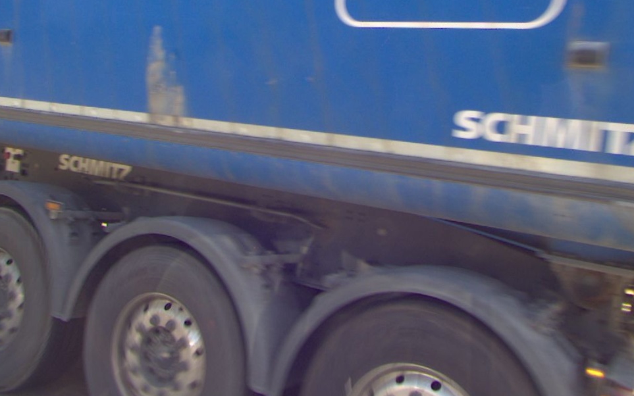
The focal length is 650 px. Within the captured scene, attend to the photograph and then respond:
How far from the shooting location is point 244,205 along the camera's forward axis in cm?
334

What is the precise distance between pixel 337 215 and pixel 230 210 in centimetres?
62

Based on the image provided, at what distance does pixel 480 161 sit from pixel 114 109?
1.87 m

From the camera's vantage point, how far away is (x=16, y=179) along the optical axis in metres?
4.60

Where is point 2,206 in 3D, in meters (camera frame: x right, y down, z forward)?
(-2.43, 0.07, 4.96)

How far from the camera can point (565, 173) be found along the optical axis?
212cm

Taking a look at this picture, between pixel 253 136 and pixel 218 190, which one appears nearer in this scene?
pixel 253 136

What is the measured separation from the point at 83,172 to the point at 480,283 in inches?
105

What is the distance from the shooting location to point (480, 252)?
2.84m

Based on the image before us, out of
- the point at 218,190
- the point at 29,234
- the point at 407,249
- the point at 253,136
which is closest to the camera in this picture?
the point at 253,136

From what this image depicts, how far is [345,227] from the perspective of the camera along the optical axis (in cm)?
307

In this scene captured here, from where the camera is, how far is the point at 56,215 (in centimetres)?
423

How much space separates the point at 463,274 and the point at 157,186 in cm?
188

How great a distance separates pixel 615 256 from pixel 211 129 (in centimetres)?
172

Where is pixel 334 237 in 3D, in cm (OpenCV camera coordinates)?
(8, 19, 325)

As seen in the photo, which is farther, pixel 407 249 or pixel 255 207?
pixel 255 207

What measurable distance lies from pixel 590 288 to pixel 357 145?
1.04 m

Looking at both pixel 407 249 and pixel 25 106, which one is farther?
pixel 25 106

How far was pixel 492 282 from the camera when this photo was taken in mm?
2800

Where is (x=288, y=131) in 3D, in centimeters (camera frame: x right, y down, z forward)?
(-12, -27, 271)

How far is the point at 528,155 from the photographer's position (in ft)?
7.16

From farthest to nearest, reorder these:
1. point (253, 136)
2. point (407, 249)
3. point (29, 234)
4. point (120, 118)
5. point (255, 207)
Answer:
point (29, 234) → point (255, 207) → point (120, 118) → point (407, 249) → point (253, 136)

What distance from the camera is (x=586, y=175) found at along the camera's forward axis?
81.8 inches
